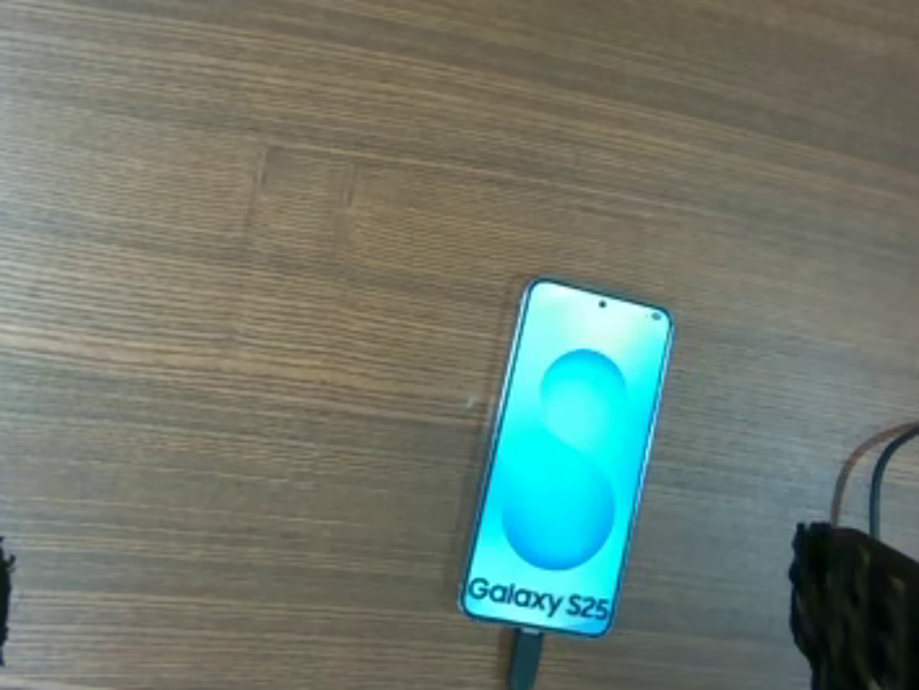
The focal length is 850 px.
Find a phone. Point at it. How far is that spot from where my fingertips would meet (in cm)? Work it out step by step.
Where the fingertips would meet: at (406, 567), depth: about 9.5 cm
Phone: at (589, 342), depth: about 36.8 cm
Ahead = object depth - fingertip depth = 36.8 - 9.5 = 27.3 cm
Right of the fingertips: about 7.7 cm
Down from the fingertips: about -0.2 cm
Straight-line distance = sqrt(ahead^2 + right^2 + down^2) = sqrt(27.3^2 + 7.7^2 + (-0.2)^2) = 28.4 cm
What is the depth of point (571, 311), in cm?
36.7
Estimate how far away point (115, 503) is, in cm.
33.0
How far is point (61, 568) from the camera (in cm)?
32.5
